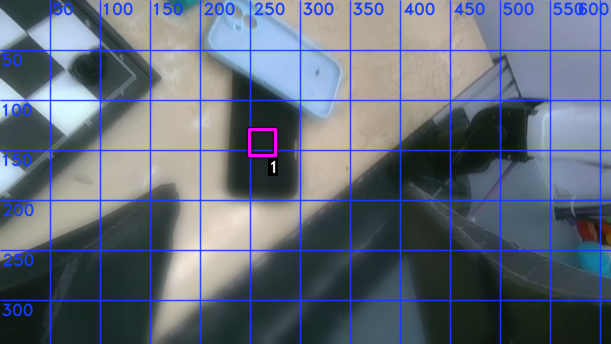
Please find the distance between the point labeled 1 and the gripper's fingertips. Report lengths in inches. 11.0 inches
